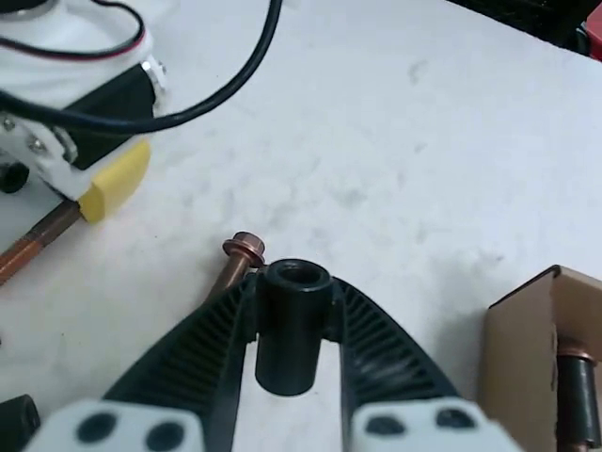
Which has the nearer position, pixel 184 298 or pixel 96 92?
pixel 96 92

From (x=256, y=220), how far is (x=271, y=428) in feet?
0.314

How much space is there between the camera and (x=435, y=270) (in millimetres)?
221

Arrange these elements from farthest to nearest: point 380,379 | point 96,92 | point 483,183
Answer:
point 483,183, point 96,92, point 380,379

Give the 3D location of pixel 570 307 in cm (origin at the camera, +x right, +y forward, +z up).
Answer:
(11.0, 18.0, -3.4)

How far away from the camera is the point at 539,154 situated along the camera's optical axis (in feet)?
0.947

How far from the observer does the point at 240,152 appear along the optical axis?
235 mm

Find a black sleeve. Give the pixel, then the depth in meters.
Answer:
(293, 325), 0.125 meters

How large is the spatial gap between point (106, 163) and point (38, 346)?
79mm

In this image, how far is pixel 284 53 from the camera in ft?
0.950

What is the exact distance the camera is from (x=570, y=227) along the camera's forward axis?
25.9 centimetres

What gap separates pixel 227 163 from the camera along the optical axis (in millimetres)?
230

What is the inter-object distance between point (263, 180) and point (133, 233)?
0.233 ft

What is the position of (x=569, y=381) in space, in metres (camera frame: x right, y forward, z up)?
(0.111, 0.180, -0.066)

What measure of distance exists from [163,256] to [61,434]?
13.2 centimetres

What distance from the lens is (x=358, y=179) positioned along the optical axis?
24.3cm

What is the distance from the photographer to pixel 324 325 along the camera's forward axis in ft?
0.424

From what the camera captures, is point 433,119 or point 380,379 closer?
point 380,379
